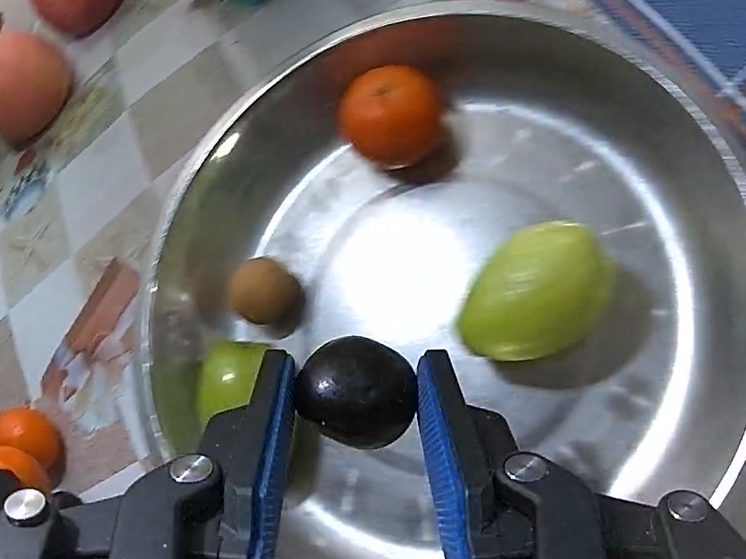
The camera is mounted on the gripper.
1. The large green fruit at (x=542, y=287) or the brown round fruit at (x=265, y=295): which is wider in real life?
the large green fruit
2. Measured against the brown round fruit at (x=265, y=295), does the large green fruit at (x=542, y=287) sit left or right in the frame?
right
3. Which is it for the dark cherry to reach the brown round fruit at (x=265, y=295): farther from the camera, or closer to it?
farther
